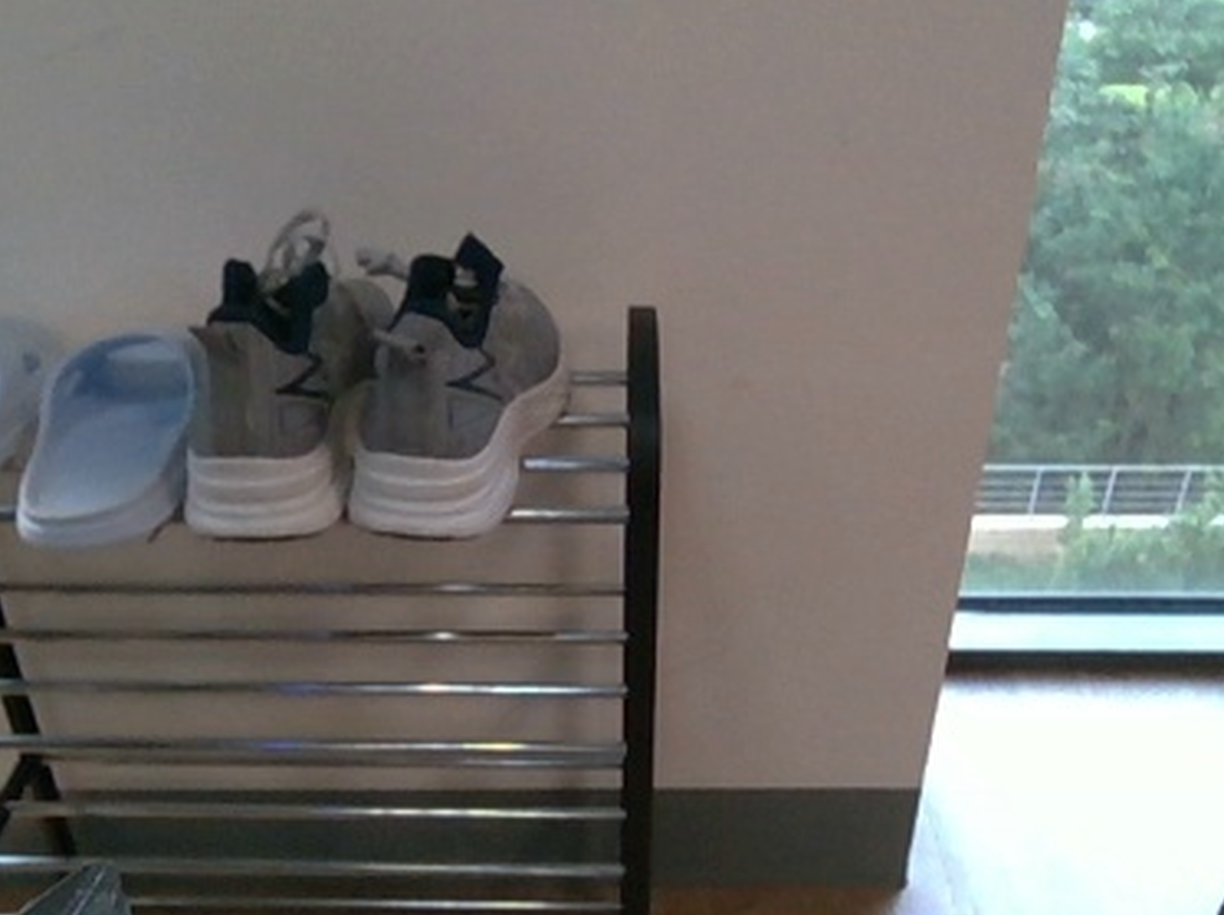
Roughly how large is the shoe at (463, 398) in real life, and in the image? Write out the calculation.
Physical span ~ 14.8 cm
Edges: (425, 537), (501, 262)
Span in the image = sqrt((501 - 425)**2 + (537 - 262)**2) = 285 px
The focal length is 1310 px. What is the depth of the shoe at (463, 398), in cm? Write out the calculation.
Distance from the camera = focal length * physical span / span in the image = 1310 * 14.8 / 285 = 68.0 cm
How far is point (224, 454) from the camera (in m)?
0.657
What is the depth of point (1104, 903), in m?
1.140
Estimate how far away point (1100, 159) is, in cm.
107.6
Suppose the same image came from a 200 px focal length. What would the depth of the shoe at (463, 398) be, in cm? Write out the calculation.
Distance from the camera = focal length * physical span / span in the image = 200 * 14.8 / 285 = 10.4 cm
